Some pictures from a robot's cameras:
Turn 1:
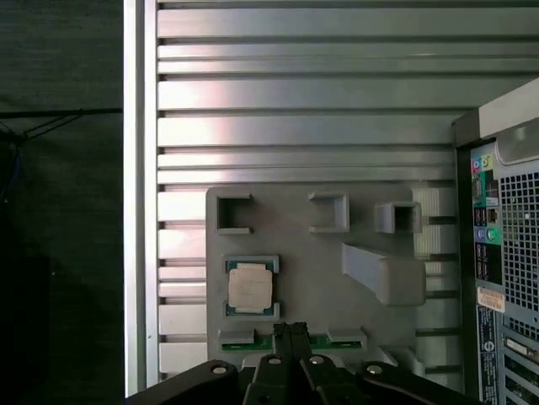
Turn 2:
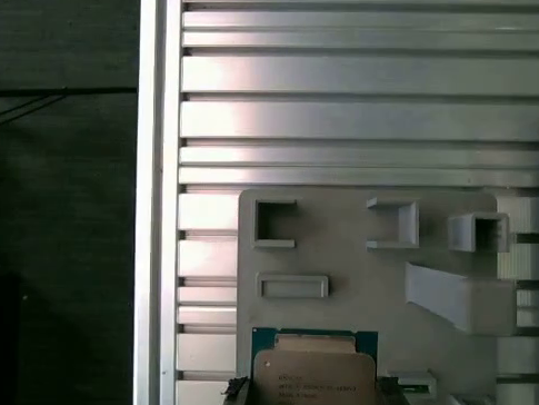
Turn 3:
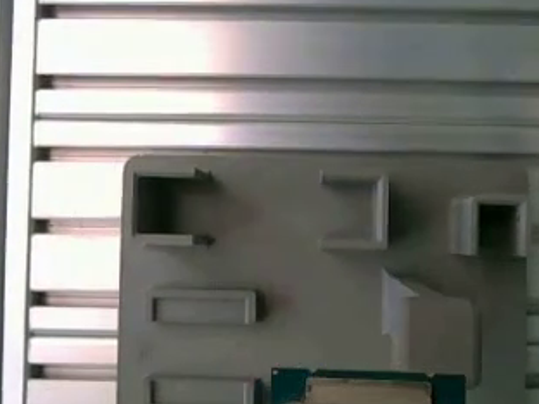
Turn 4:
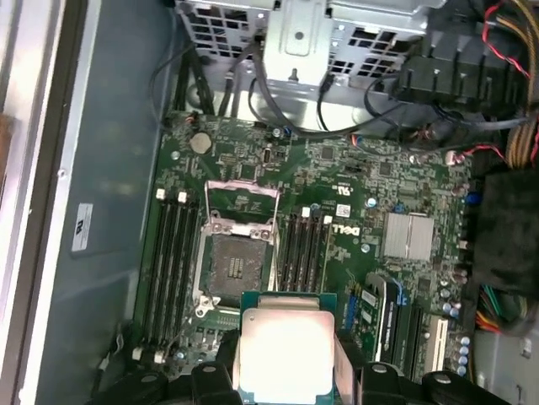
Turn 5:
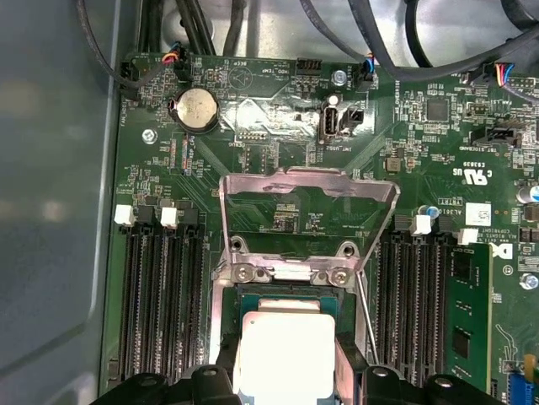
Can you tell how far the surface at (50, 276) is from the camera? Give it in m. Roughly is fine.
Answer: 0.12 m
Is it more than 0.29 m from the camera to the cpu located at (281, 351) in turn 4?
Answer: No
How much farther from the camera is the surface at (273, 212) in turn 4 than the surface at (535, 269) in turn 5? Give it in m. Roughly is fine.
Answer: 0.16 m
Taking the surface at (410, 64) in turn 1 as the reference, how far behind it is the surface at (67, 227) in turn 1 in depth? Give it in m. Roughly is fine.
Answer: 0.82 m
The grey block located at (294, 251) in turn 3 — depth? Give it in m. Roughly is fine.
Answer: 0.37 m
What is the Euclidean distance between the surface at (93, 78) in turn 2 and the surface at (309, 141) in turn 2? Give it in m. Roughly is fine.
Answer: 1.09 m
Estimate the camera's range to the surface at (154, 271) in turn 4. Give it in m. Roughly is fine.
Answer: 0.32 m
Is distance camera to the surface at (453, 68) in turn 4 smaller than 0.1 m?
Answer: No
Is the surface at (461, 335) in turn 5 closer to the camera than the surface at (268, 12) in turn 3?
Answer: Yes
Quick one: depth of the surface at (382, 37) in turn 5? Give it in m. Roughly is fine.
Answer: 0.19 m
